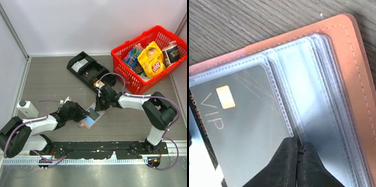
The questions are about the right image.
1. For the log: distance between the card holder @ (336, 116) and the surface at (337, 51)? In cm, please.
around 2.7 cm
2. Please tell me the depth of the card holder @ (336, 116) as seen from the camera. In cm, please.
around 13.6 cm
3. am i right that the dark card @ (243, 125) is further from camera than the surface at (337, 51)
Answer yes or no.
yes
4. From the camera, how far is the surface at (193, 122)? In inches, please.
around 7.2 in
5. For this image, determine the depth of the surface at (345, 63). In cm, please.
around 13.0 cm
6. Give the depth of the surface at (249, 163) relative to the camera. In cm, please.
around 16.8 cm
